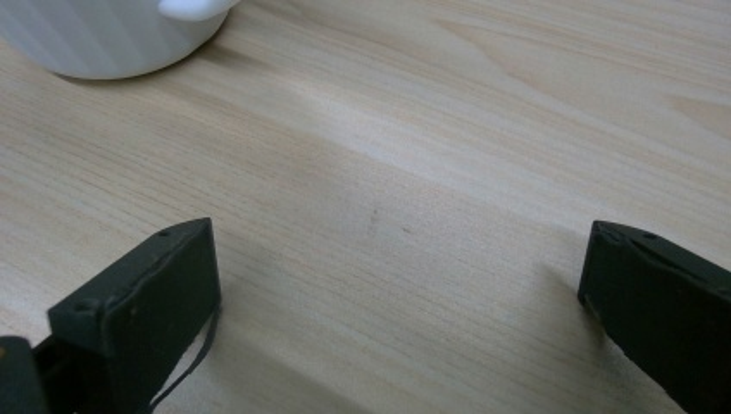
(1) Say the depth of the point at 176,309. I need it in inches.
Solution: 2.7 in
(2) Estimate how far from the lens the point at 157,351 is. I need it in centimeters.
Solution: 6.3 cm
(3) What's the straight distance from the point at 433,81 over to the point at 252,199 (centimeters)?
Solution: 7.5 cm
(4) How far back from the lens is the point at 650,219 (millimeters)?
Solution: 109 mm
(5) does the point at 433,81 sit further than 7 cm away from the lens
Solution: Yes
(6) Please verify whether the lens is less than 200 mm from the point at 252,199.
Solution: Yes
